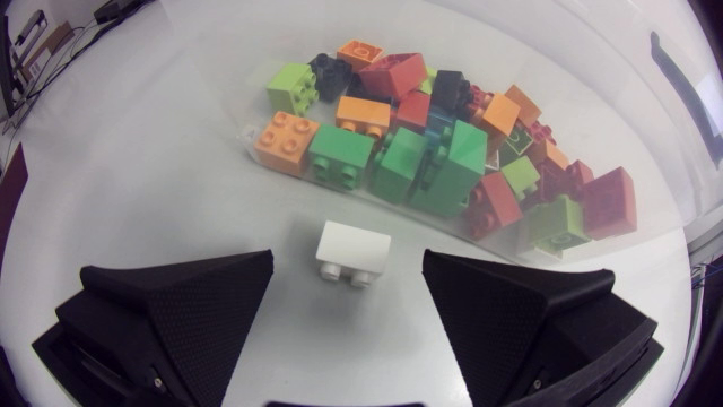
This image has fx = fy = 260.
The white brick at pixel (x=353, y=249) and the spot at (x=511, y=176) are 74 mm apart.
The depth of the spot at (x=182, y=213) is 146 mm.
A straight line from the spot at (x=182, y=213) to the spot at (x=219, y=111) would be 92 mm long.
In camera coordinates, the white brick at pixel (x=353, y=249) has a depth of 114 mm.
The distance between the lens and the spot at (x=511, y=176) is 82 mm.
